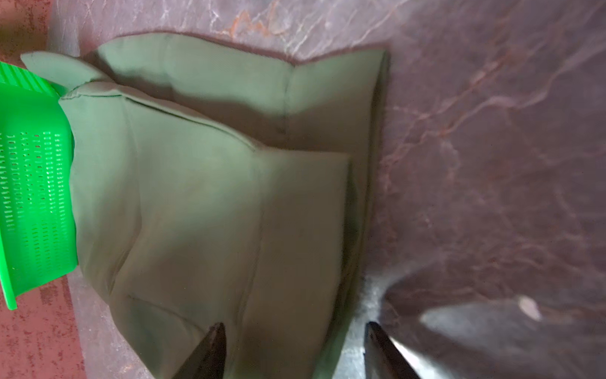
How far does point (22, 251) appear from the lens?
0.37 meters

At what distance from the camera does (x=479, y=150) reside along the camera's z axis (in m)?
0.08

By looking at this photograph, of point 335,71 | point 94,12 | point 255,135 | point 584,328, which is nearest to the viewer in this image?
point 584,328

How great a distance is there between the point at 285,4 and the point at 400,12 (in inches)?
2.11

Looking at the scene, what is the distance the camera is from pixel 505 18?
0.236ft

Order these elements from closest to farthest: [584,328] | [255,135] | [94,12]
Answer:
[584,328], [255,135], [94,12]

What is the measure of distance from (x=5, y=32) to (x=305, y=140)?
2.136ft

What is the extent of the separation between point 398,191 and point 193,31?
15.3 centimetres

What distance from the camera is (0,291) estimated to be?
535 millimetres

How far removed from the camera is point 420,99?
0.282 ft

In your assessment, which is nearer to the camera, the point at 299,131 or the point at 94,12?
the point at 299,131

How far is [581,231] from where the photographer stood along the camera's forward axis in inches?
2.63

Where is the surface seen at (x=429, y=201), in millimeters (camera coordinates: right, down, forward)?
(42, 4, 87)

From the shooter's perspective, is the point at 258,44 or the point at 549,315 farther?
the point at 258,44

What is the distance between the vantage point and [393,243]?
3.78 inches

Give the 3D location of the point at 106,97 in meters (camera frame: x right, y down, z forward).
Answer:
(-0.174, -0.075, 0.217)

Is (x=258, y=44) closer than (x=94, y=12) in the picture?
Yes

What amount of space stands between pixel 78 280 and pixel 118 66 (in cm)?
49.1

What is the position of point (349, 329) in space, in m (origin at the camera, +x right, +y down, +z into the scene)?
(0.021, 0.058, 0.111)

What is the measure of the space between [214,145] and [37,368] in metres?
0.82

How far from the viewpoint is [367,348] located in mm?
92

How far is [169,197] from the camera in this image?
0.16 m

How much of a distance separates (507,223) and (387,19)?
0.236ft
